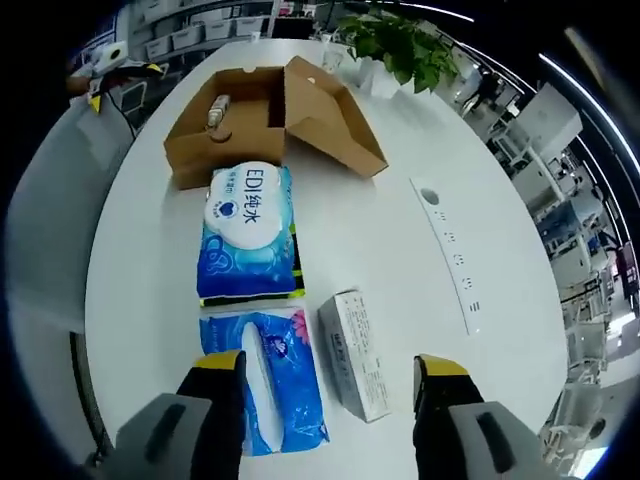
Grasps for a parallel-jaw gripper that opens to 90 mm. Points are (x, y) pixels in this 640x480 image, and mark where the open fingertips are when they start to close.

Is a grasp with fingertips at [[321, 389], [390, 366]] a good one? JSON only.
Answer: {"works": true}

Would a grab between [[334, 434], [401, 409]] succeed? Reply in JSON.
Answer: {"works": false, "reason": "slips"}

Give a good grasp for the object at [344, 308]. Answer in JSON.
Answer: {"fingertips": [[312, 335], [384, 366]]}

